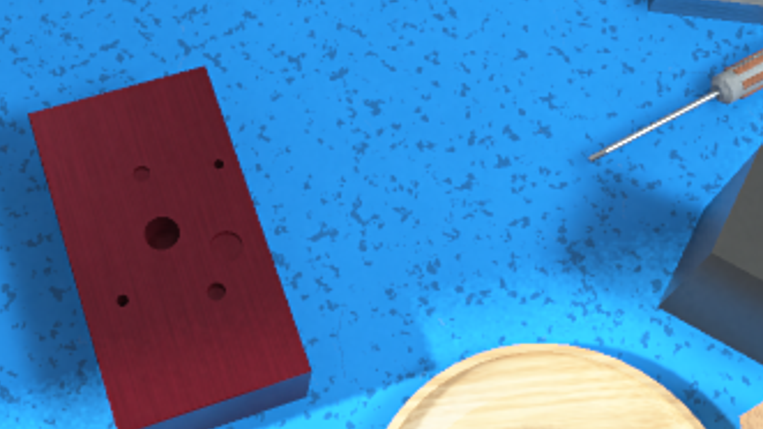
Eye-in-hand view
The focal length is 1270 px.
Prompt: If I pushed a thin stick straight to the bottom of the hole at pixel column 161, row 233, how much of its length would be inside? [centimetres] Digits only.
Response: 1.7

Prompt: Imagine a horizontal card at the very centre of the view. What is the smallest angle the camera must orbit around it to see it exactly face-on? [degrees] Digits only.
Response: 22

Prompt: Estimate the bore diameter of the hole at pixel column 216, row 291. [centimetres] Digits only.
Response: 0.8

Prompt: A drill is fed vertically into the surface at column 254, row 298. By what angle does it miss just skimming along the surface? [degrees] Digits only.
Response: 90

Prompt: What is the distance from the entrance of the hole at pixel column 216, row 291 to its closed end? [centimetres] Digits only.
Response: 0.6

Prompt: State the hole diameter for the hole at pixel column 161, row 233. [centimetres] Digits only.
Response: 1.5

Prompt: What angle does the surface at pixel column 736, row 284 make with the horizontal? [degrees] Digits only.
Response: 90

